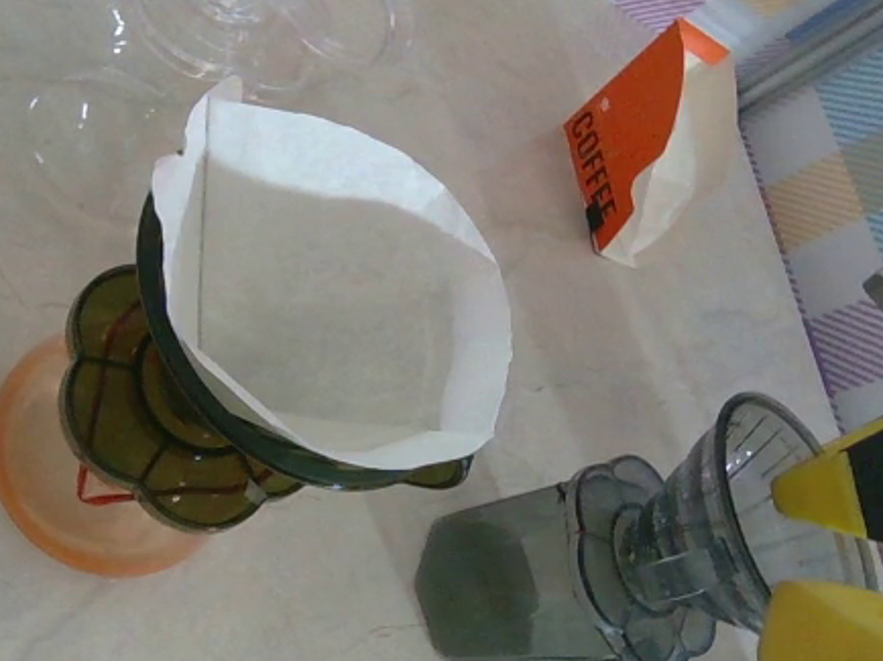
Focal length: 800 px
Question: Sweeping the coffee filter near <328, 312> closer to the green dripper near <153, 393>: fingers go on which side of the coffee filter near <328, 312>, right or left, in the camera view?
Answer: Right

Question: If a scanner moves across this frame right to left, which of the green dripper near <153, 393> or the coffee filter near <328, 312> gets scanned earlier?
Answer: The coffee filter

